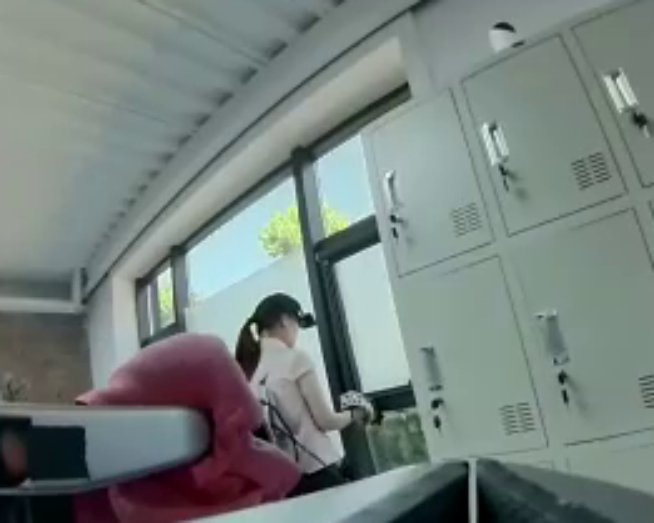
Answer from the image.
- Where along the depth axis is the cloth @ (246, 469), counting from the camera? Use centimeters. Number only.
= 18
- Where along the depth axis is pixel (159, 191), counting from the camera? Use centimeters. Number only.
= 270
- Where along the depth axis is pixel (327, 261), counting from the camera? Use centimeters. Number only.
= 202
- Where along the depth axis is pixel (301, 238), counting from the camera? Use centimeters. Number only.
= 211
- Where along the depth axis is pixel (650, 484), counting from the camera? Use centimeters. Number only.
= 45
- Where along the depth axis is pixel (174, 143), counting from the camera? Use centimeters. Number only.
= 248
